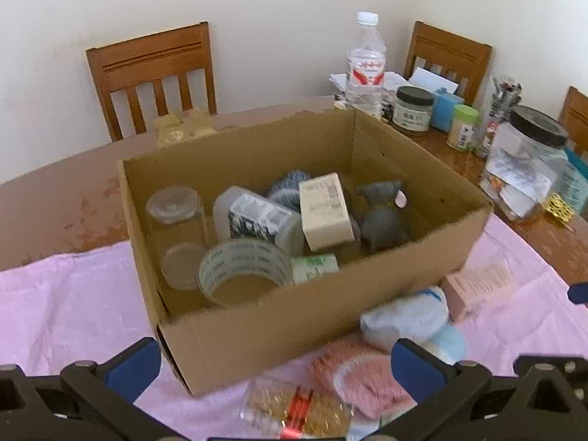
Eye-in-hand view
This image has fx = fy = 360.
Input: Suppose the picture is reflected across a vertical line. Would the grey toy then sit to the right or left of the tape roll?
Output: left
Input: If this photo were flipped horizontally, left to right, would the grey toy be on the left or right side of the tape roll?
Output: left
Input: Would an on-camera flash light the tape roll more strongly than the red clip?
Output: no
